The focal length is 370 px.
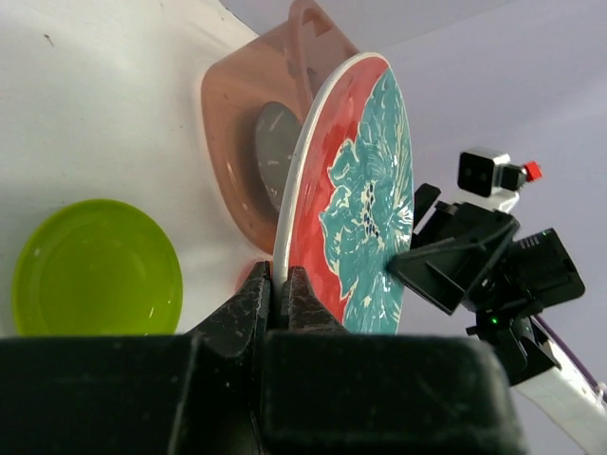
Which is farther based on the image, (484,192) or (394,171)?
(484,192)

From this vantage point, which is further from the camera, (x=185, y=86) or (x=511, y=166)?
(x=185, y=86)

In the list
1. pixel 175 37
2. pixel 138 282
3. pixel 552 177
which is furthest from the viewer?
pixel 552 177

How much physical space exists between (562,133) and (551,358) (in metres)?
0.498

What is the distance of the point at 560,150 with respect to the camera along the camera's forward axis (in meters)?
0.692

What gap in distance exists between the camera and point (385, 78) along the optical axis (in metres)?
0.211

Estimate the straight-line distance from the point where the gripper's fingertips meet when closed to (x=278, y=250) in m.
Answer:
0.027

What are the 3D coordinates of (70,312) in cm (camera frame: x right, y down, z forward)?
(-17.2, 6.2, 28.0)

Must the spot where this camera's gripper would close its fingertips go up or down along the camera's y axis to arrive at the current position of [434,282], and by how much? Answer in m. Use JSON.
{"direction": "down", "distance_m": 0.026}

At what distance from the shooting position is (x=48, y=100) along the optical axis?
0.296 metres

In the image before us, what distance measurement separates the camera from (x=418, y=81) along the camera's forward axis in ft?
2.611

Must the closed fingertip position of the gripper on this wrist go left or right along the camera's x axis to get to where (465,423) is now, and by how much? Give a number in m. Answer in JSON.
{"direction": "right", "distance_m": 0.019}

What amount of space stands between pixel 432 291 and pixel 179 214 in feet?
0.879

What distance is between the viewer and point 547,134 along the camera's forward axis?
2.296ft

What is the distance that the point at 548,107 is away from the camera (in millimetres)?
697

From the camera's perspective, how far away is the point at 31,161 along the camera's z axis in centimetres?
27.8

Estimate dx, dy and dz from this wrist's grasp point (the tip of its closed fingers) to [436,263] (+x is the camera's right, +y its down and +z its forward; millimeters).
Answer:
(119, 10, 150)

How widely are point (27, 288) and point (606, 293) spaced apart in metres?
0.857

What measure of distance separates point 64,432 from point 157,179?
38.5cm

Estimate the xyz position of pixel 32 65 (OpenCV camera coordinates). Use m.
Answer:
(-0.207, -0.130, 0.290)

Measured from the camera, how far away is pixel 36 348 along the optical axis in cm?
3.4

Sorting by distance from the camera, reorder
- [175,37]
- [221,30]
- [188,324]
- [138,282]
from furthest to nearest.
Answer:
[221,30] → [175,37] → [188,324] → [138,282]

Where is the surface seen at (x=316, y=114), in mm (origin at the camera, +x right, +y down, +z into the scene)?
(7, -44, 139)

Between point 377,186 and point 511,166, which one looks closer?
point 377,186

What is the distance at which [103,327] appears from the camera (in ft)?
0.990

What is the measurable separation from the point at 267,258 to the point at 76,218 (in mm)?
298

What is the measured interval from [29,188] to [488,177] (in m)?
0.391
